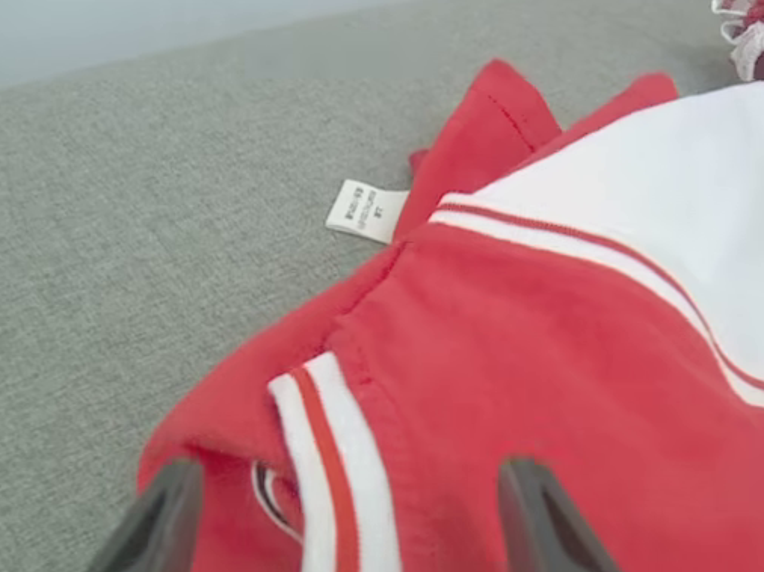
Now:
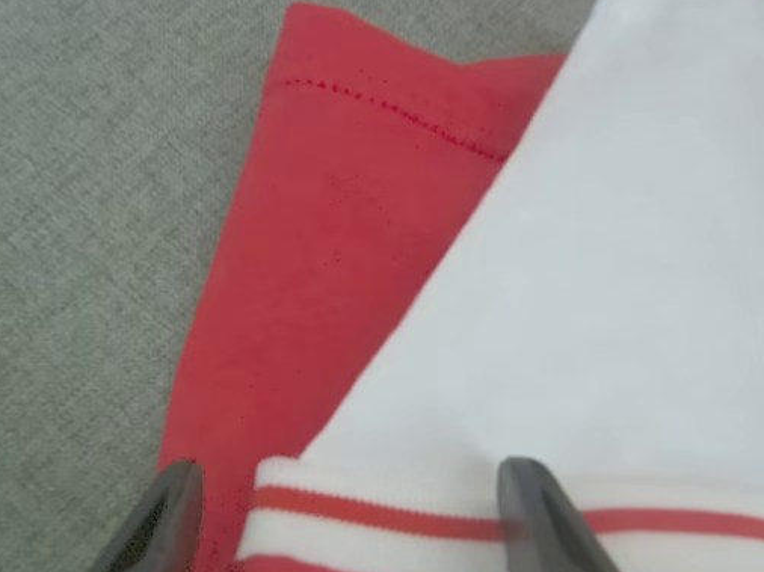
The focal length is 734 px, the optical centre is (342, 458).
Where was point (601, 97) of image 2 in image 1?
[710, 262]
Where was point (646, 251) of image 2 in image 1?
[734, 346]
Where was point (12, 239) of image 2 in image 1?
[316, 271]
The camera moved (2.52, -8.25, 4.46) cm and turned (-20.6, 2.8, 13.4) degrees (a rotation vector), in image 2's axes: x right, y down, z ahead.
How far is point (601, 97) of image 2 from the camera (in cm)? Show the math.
In image 1: (710, 262)
Lens distortion: small
With the camera's turn undone = (710, 262) rotated by (20.6, -2.8, -13.4) degrees = (638, -154)
Parallax in y = -154 - 97 = -251 px
Pixels from centre = -154 - 458 = -612 px
Depth = (focal length · move down - pixels from centre · move ahead) / parallax = (734 · (-8.25) - (-612) · 4.46) / (-251) = (-6055.5 - (-2729.52)) / (-251) = -3325.98 / (-251) = 13.3 cm
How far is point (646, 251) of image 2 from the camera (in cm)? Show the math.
In image 1: (734, 346)
Lens distortion: small
With the camera's turn undone = (734, 346) rotated by (20.6, -2.8, -13.4) degrees = (672, -46)
Parallax in y = -46 - 251 = -297 px
Pixels from centre = -46 - 458 = -504 px
Depth = (focal length · move down - pixels from centre · move ahead) / parallax = (734 · (-8.25) - (-504) · 4.46) / (-297) = (-6055.5 - (-2247.84)) / (-297) = -3807.66 / (-297) = 12.8 cm
